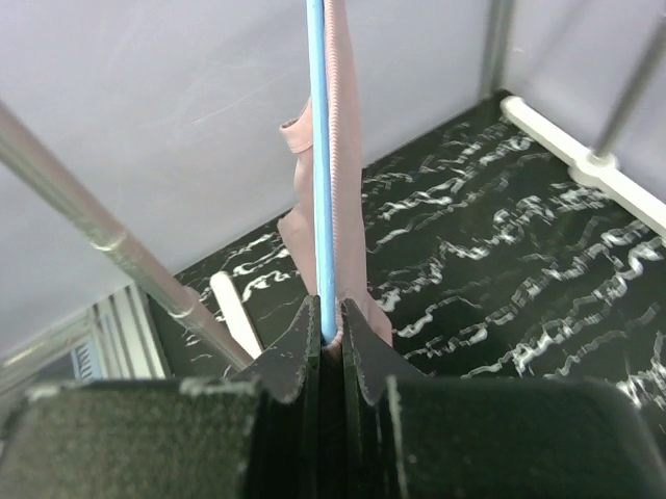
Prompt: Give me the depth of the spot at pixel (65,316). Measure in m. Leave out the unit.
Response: 0.660

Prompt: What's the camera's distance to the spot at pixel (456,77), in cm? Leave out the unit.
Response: 70.2

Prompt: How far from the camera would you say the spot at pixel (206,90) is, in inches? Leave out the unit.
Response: 19.8

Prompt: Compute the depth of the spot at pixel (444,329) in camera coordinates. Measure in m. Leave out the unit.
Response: 0.551

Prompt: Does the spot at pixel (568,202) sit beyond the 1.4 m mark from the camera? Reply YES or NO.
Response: NO

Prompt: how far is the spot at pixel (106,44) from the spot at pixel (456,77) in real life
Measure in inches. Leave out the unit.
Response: 21.1

